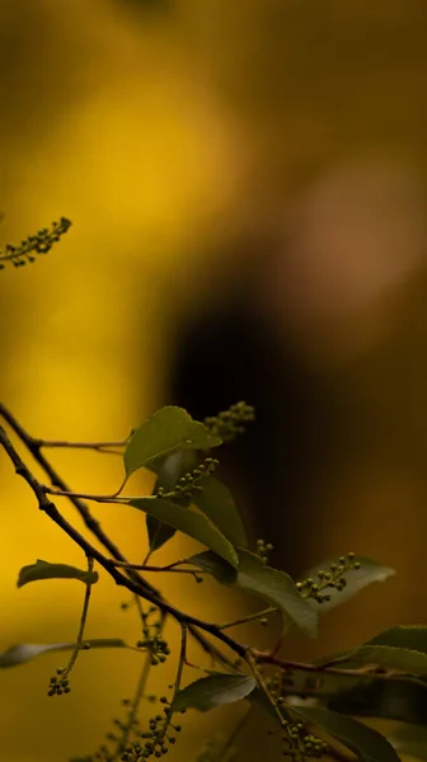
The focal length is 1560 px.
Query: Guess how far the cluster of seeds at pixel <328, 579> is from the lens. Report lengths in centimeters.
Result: About 79.1 centimeters.
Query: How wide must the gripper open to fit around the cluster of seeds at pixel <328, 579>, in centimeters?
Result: About 1.4 centimeters.
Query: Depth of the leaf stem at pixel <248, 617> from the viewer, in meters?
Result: About 0.787 meters.
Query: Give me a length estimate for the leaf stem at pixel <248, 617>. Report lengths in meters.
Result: About 0.030 meters.
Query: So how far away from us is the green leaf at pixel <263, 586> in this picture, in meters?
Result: About 0.771 meters.
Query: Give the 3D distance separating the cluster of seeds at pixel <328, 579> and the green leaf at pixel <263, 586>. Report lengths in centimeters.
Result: About 3.9 centimeters.
